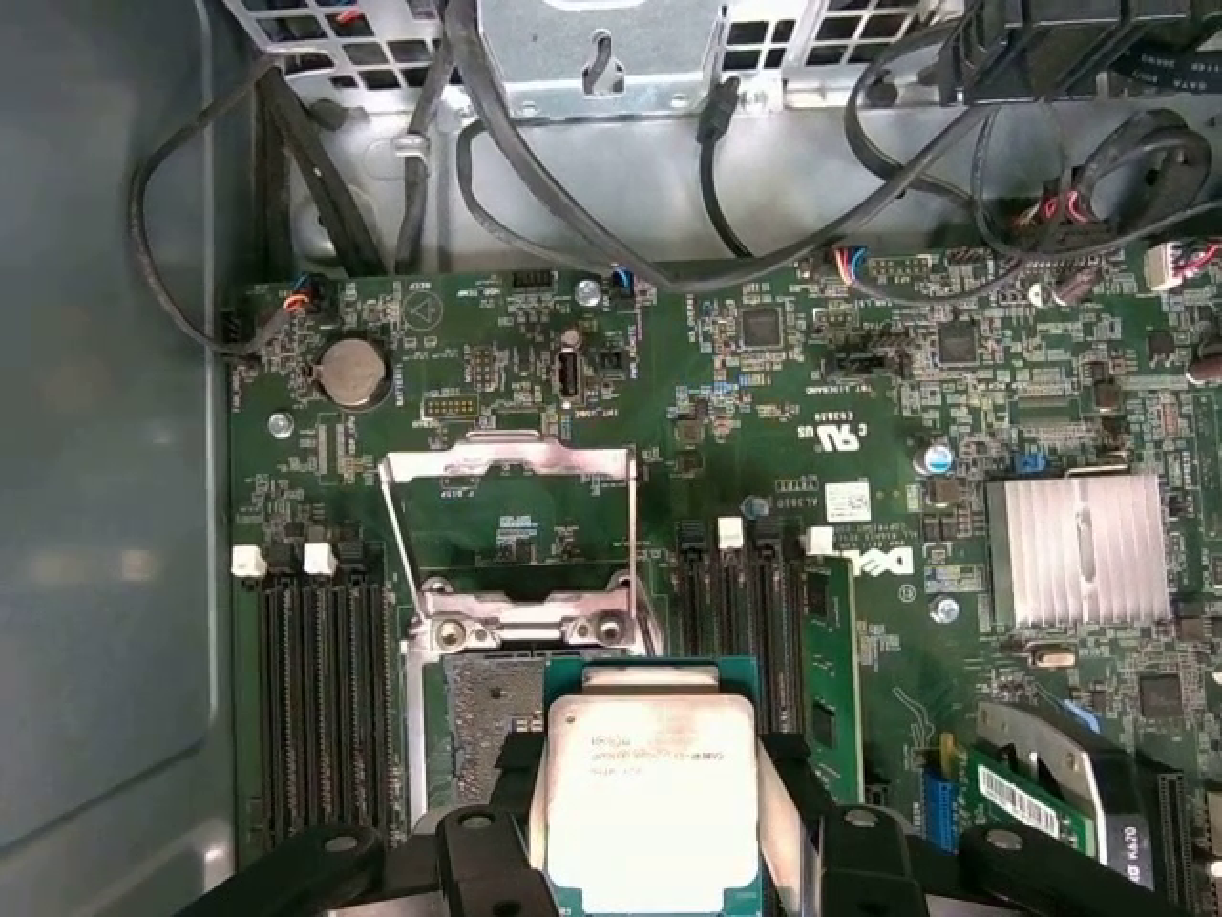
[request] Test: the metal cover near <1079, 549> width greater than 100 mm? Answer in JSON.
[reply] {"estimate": false}
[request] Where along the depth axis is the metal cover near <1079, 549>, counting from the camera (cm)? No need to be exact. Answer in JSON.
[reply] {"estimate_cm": 21}
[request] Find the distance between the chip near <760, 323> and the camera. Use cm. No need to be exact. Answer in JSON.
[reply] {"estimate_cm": 23}
